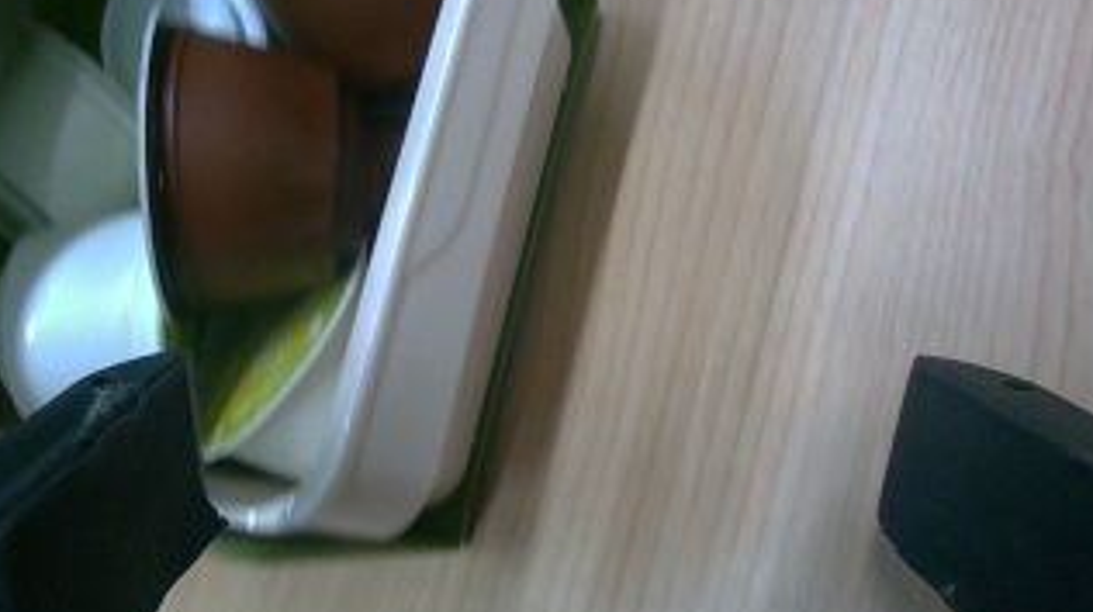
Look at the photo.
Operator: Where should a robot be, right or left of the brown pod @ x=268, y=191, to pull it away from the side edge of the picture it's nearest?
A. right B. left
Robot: A
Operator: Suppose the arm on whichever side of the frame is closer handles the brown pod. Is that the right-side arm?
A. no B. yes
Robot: A
